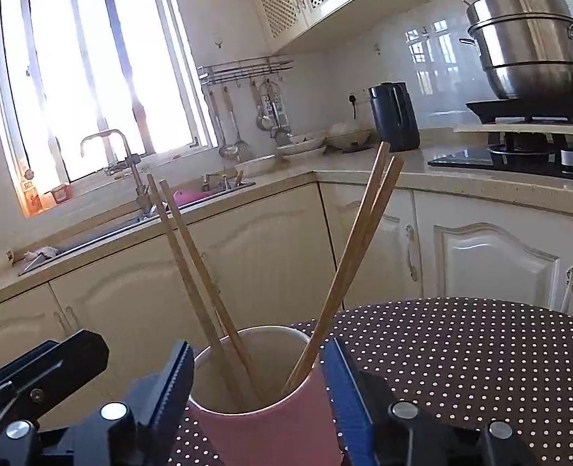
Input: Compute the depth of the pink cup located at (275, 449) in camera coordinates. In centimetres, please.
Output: Roughly 16.0 cm.
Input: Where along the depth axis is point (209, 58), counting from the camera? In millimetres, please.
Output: Depth: 1391 mm.
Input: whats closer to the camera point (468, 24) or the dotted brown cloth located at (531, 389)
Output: The dotted brown cloth located at (531, 389) is nearer.
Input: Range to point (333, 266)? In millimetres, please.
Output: Maybe 1108 mm.
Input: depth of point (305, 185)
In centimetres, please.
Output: Somewhere near 103.7 cm.
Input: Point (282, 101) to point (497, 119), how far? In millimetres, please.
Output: Estimated: 1110 mm.
